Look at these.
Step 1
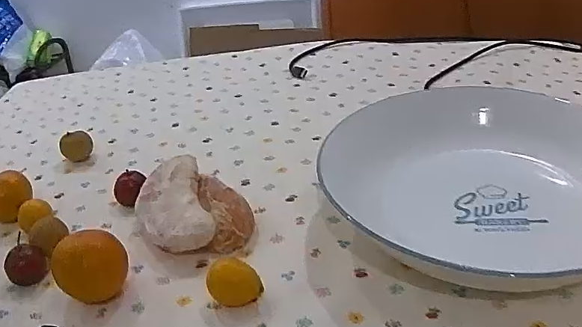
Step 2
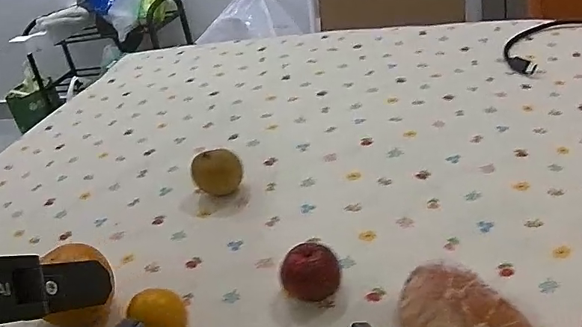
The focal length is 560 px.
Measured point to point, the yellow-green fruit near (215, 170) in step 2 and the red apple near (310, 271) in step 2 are 3.9 inches apart.
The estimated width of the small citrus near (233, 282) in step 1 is 1.1 inches.
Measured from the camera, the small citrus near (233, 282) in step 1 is 10.6 inches away.
